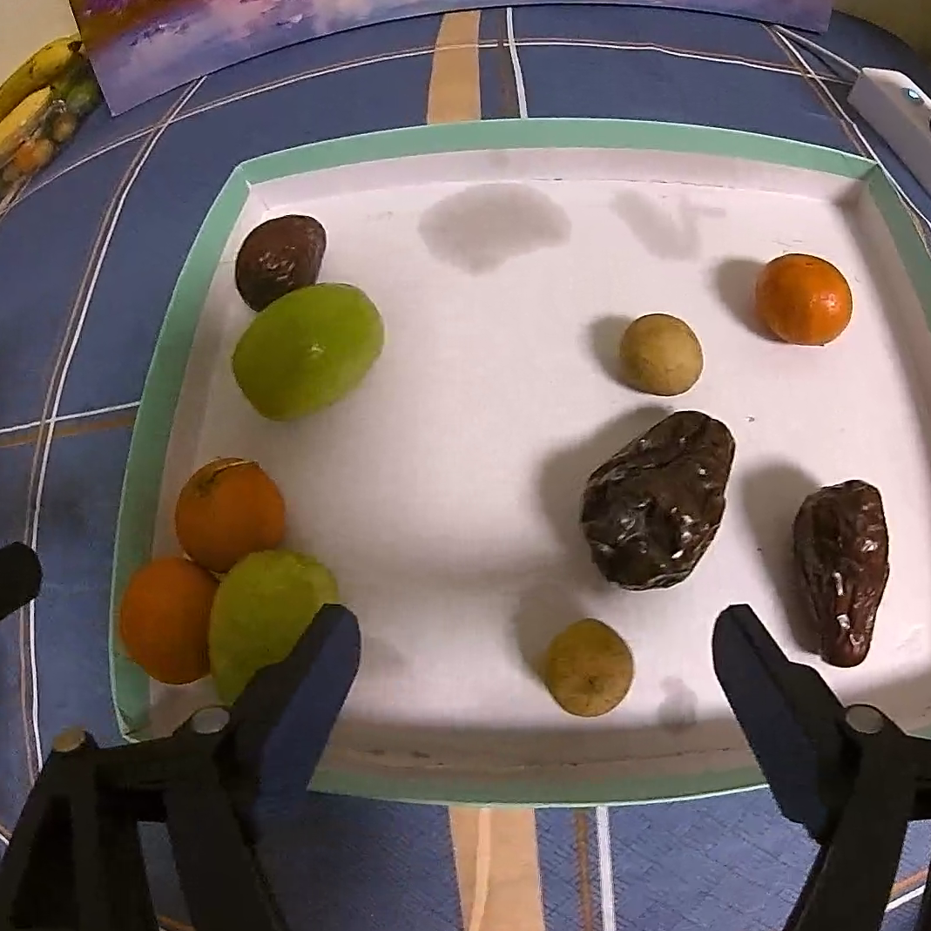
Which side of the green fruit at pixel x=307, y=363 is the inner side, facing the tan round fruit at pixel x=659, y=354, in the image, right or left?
Right
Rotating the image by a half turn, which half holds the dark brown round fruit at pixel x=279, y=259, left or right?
Right
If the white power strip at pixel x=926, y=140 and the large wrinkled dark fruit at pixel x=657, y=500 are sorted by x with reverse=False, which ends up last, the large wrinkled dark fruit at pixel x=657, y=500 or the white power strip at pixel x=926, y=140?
The white power strip
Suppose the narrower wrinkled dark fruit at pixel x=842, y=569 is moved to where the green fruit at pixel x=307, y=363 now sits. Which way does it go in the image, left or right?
Left
